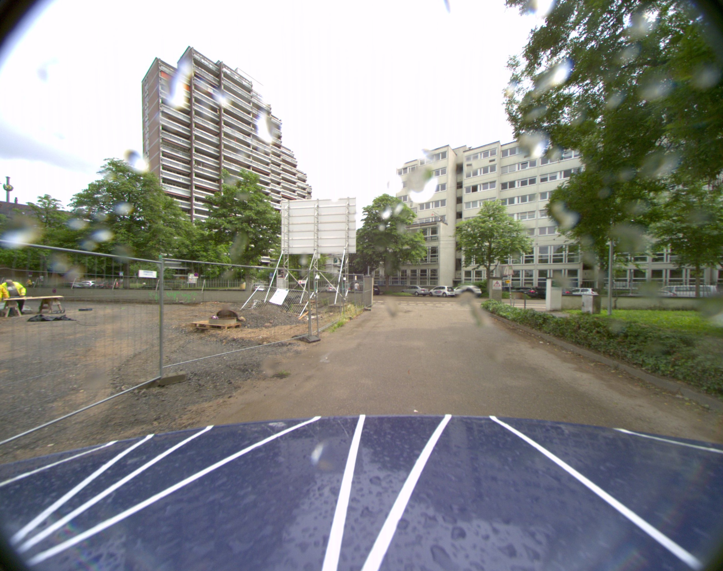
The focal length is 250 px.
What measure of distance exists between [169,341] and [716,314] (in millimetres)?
22524

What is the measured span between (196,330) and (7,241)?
3311 cm

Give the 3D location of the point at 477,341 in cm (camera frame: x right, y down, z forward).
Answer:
(332, 153, 734)

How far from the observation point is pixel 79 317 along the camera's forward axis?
1197cm

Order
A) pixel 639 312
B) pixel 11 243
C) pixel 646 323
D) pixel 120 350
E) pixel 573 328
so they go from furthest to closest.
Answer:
pixel 11 243
pixel 639 312
pixel 646 323
pixel 120 350
pixel 573 328

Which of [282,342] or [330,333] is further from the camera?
[330,333]

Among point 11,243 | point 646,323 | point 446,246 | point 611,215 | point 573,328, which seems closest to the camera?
point 573,328

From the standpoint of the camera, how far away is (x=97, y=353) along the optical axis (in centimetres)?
617

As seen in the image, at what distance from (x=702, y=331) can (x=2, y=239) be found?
47.7 metres

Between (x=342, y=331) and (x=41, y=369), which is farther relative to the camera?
(x=342, y=331)

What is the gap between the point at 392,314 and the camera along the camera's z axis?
13.7 m

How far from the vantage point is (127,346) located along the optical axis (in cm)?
687

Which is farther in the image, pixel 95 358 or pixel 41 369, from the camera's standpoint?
pixel 95 358

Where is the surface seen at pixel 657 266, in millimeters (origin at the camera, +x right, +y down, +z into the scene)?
(42254, -3107, 36481)

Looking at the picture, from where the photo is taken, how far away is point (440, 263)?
41240 millimetres

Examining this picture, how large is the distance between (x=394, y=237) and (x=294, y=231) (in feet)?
61.3

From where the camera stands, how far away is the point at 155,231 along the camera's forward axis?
23.2m

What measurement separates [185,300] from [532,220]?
47.5m

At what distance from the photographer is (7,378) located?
464 cm

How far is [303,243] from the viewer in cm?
1638

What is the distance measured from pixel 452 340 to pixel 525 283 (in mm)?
46200

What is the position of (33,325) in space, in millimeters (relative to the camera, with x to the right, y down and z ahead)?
(-12711, 1448, 9810)

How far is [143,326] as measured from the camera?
1013 centimetres
